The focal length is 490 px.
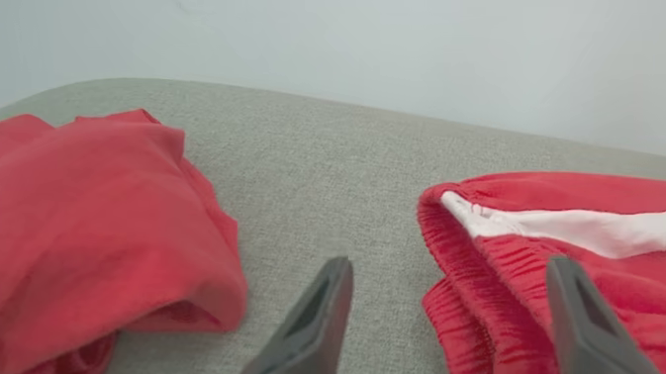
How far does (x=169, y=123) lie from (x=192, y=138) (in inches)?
0.96

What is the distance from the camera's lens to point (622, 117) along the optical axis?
0.492 metres

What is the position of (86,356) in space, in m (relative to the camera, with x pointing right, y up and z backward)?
(-0.079, -0.056, -0.168)

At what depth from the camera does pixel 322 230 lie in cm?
23.1

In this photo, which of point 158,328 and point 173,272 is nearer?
point 173,272

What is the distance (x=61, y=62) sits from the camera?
2.113ft

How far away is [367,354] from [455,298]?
1.52 inches

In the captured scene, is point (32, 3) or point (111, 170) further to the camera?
point (32, 3)

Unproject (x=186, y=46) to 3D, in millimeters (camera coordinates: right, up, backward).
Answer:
(-154, 151, -596)

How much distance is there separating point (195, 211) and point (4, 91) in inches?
24.66

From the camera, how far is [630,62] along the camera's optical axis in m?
0.468

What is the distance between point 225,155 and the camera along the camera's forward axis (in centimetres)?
29.7

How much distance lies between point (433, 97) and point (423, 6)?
0.307ft

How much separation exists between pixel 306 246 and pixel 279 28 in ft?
1.286

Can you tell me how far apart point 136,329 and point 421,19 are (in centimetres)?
43.2

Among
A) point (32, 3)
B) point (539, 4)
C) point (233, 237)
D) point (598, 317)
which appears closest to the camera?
point (598, 317)

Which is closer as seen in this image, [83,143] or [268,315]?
[83,143]

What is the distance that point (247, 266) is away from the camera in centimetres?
21.1

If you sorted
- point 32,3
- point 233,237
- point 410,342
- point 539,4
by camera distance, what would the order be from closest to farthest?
point 410,342
point 233,237
point 539,4
point 32,3

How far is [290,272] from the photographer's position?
0.679 ft

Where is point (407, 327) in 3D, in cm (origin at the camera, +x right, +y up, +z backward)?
(2.8, -5.4, -17.9)

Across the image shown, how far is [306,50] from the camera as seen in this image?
1.846ft

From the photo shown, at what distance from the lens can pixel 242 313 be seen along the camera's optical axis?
0.577ft
